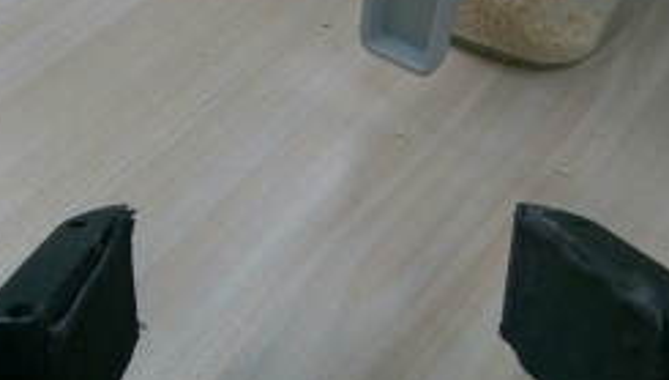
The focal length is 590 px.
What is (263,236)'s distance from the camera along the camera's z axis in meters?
0.15

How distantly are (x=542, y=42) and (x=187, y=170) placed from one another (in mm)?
107

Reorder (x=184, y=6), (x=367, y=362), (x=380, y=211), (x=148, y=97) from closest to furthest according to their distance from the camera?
(x=367, y=362) → (x=380, y=211) → (x=148, y=97) → (x=184, y=6)

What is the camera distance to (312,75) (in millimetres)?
183

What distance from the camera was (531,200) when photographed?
159 millimetres

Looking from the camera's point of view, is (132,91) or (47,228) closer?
(47,228)

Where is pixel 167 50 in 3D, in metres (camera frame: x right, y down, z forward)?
(-0.055, -0.045, 0.189)

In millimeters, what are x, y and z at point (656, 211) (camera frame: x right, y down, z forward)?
(81, 6, 158)

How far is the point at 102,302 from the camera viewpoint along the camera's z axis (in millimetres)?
79

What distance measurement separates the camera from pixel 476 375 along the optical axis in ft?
0.44

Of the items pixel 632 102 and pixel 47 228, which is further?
pixel 632 102

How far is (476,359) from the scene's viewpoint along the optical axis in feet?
0.44

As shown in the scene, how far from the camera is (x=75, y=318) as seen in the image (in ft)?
0.23

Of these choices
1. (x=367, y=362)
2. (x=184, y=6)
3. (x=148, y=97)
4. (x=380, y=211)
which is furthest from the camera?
(x=184, y=6)

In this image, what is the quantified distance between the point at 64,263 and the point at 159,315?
6.8cm

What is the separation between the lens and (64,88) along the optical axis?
0.589 ft

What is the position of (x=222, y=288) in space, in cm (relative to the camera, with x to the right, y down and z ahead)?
(-2.8, 2.4, 14.3)

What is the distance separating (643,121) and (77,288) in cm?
15.9

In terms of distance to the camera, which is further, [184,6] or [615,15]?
[184,6]

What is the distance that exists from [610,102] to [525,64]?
0.03 meters

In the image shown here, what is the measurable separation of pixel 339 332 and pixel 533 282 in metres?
0.06

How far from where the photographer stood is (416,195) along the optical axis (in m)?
0.16
